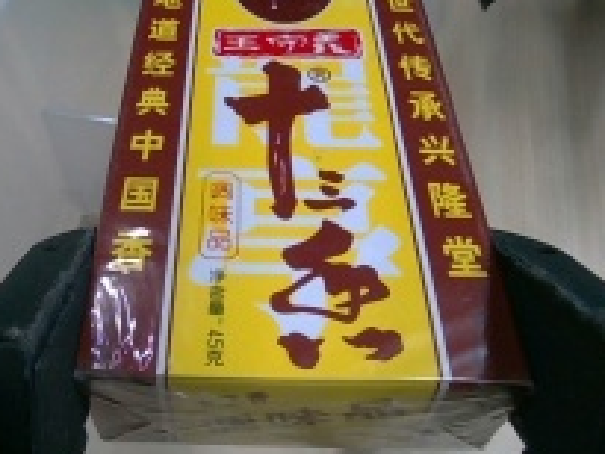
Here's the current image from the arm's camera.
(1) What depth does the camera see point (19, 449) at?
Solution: about 6.4 cm
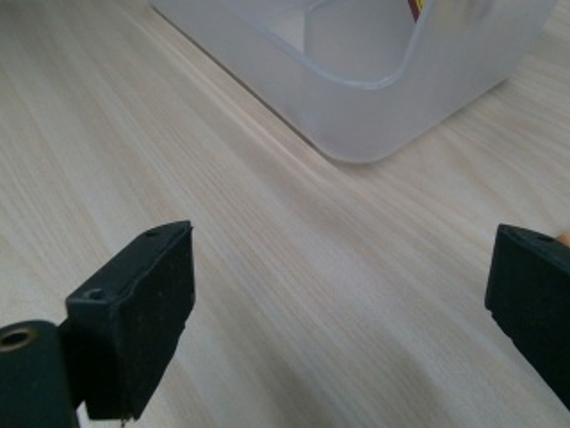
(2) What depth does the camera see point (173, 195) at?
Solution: about 17.0 cm
